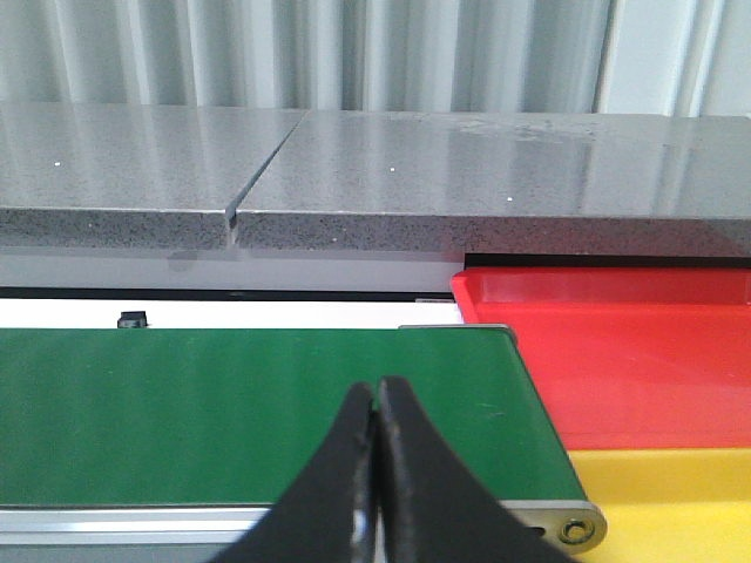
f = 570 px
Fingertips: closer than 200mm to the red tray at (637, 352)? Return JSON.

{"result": false}

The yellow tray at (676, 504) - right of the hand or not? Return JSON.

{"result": true}

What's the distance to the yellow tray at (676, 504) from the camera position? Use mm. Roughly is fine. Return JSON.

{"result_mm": 324}

